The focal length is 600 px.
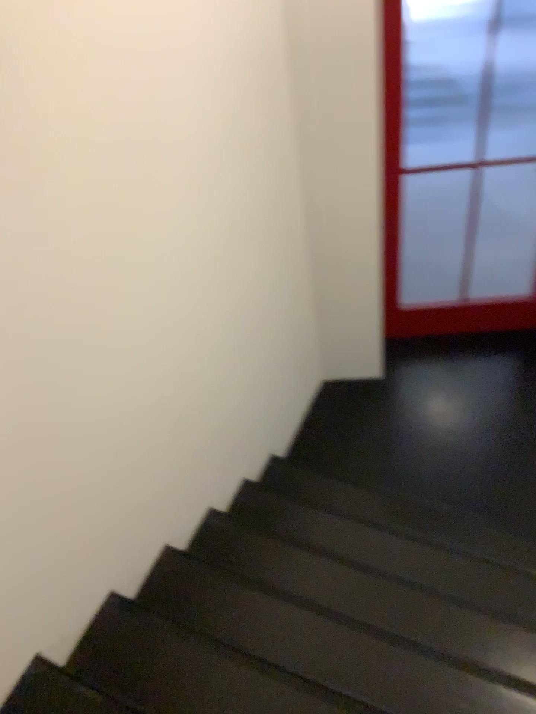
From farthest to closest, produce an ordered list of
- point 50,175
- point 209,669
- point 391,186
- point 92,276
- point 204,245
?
1. point 391,186
2. point 204,245
3. point 209,669
4. point 92,276
5. point 50,175

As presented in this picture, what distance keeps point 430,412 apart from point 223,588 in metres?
1.73

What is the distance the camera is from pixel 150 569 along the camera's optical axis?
2158mm

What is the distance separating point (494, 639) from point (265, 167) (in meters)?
1.91

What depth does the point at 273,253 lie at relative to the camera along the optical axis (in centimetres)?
267

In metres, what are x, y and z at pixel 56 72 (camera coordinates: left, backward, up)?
(0.47, -1.34, 0.63)

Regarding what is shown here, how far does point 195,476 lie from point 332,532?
0.62 m

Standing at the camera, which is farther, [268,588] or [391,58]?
[391,58]

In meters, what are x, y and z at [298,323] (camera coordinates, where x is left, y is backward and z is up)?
(-0.15, -3.12, 0.16)

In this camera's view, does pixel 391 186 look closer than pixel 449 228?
Yes

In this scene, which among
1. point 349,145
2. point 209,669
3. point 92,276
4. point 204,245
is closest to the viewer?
point 92,276

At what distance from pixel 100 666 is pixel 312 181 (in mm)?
2075

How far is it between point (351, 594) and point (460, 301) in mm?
2379

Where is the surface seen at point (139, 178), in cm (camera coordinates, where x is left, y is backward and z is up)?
(36, -169, 49)

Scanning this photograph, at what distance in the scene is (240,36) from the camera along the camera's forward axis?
2.03 meters

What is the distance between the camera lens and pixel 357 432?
10.9ft

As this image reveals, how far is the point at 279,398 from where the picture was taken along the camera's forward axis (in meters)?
3.08

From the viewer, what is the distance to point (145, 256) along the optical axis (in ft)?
5.86

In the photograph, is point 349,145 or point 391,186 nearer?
point 349,145

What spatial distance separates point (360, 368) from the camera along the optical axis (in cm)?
352

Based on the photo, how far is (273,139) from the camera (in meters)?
2.43

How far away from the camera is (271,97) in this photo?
7.62 ft

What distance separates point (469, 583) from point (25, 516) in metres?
1.64
